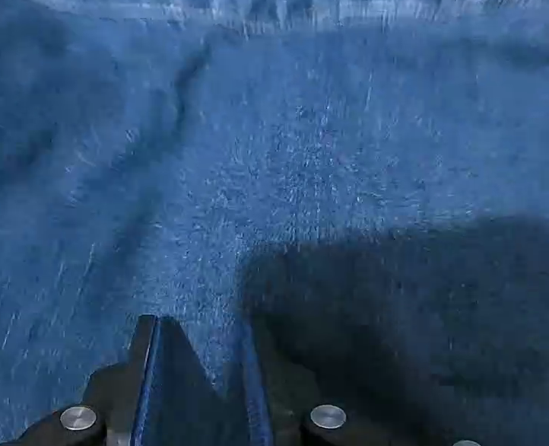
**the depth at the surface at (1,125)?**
Maybe 0.138 meters.

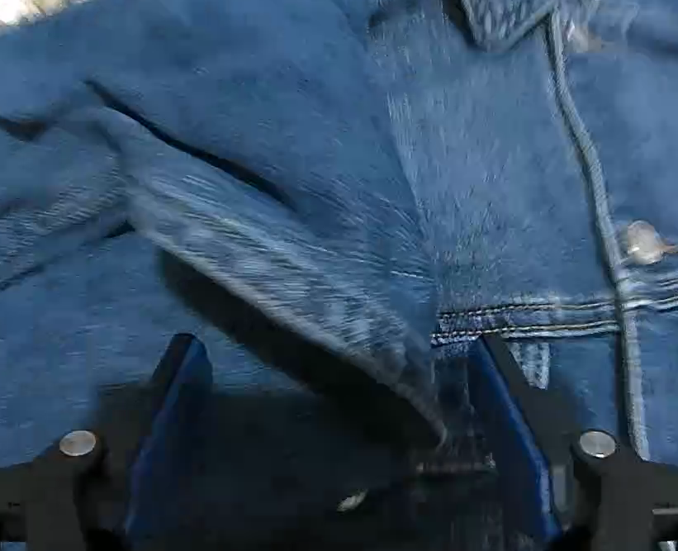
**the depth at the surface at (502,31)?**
Maybe 0.178 meters.

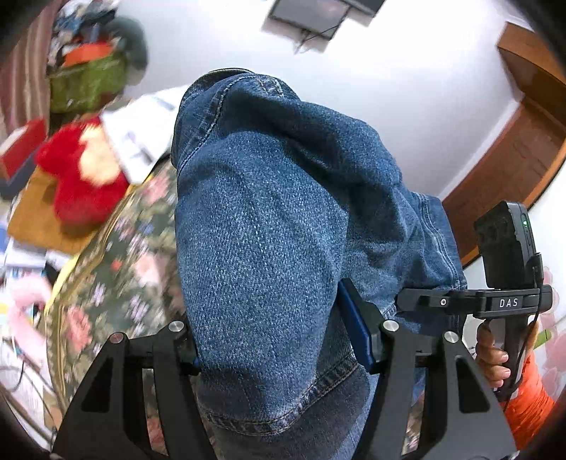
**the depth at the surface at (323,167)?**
Maybe 0.114 meters.

